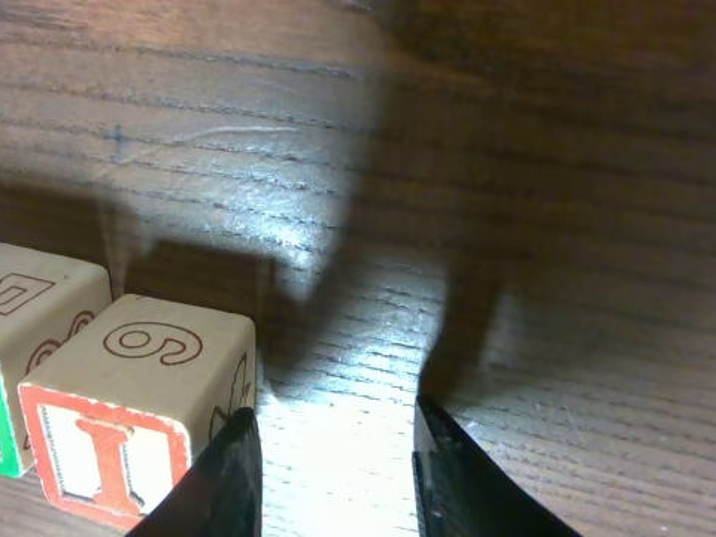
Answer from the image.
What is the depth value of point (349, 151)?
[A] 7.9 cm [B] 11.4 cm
A
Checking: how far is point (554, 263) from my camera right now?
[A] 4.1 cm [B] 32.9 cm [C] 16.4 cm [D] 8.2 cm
D
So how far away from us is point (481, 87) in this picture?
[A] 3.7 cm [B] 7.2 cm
B
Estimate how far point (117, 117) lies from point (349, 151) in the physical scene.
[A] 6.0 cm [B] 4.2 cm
B
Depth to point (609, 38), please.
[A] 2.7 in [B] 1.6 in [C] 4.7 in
A
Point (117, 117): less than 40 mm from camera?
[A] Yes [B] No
B
